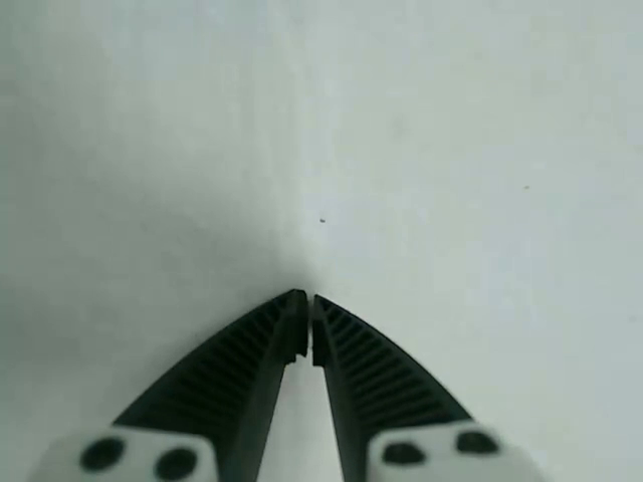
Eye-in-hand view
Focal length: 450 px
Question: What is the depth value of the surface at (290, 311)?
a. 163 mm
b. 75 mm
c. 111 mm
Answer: c

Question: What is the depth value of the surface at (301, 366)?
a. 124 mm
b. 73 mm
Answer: a

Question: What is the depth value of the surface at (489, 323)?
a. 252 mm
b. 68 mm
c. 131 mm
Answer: c

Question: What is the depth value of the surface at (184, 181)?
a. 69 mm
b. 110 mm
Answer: b

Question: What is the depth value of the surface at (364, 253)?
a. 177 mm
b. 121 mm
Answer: b

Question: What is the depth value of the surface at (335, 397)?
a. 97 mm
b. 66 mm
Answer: a

